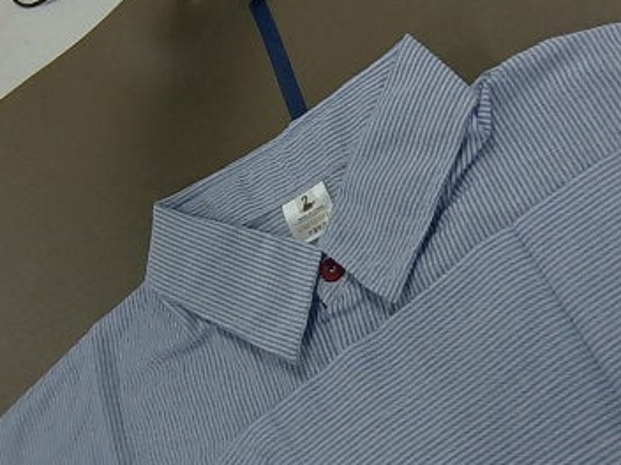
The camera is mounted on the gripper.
[request] Let's figure out how wide the collar label at (307, 214) is.
[reply] 2.4 centimetres
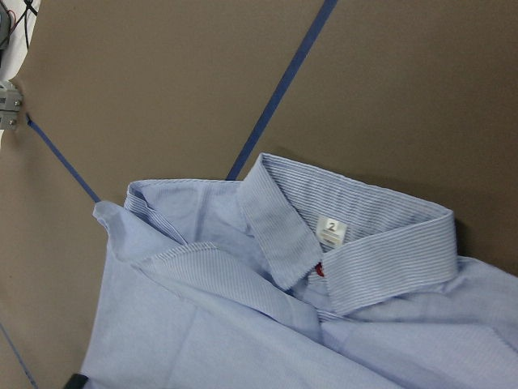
[request] Let's figure out how wide the collar at (398, 250) is.
[reply] 9.2 centimetres
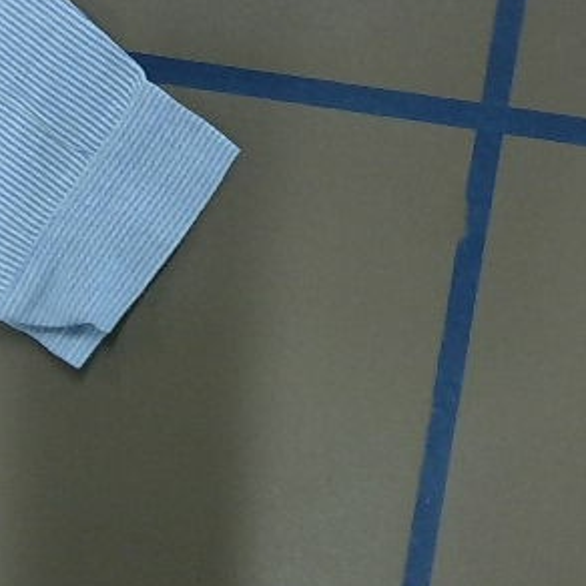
[request] Let's figure out how wide the cuff at (161, 163) is.
[reply] 4.3 centimetres
